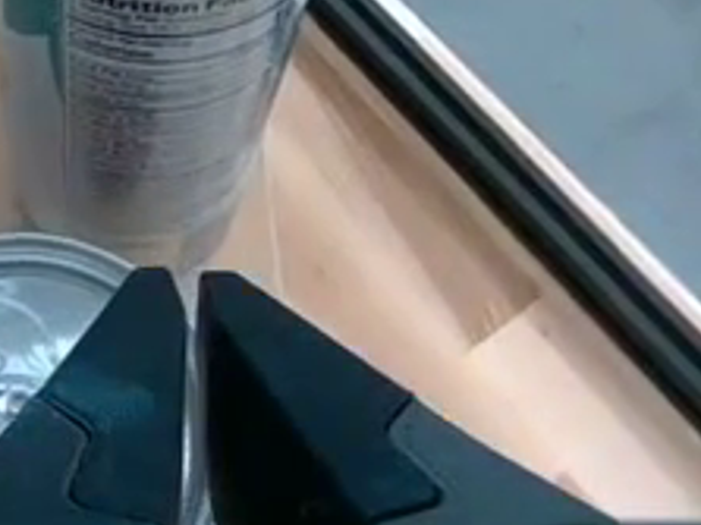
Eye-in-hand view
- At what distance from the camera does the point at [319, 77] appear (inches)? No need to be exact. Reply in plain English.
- The point at [319, 77] lies at roughly 18 inches from the camera.
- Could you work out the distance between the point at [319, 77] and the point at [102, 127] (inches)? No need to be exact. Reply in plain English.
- distance from the point at [319, 77] to the point at [102, 127] is roughly 12 inches
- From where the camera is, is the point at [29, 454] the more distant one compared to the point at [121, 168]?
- No.
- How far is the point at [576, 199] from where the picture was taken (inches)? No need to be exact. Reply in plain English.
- Measured from the camera, the point at [576, 199] is 18 inches away.
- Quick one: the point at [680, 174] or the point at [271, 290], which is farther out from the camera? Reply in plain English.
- Of the point at [271, 290] and the point at [680, 174], the one with the larger depth is the point at [680, 174].
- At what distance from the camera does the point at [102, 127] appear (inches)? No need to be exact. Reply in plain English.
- The point at [102, 127] has a depth from the camera of 7 inches.
